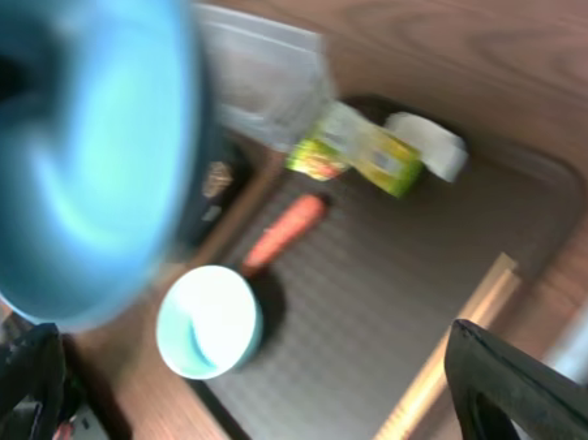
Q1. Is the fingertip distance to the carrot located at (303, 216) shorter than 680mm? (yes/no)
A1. Yes

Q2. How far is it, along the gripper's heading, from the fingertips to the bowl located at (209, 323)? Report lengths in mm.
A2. 321mm

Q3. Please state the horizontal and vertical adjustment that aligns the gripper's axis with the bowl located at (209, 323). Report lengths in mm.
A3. 61mm left, 263mm down

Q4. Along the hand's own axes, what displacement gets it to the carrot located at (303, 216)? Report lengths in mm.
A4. 47mm right, 143mm down, 362mm forward

